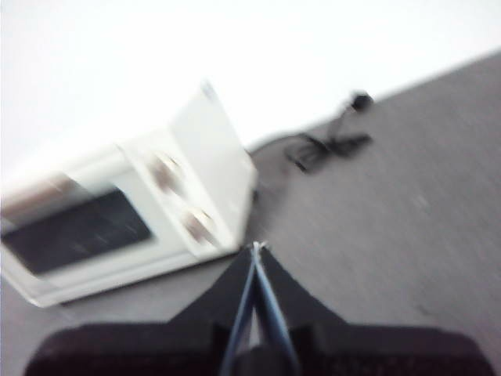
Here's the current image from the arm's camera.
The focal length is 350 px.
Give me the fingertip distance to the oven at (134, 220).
The straight-line distance between the gripper tips and the oven at (134, 220) is 34.1 centimetres.
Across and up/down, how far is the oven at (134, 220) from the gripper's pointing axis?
In the gripper's frame, pointing the fingers straight at the oven at (134, 220) calls for a shift of 15.1 centimetres to the left and 12.5 centimetres down.
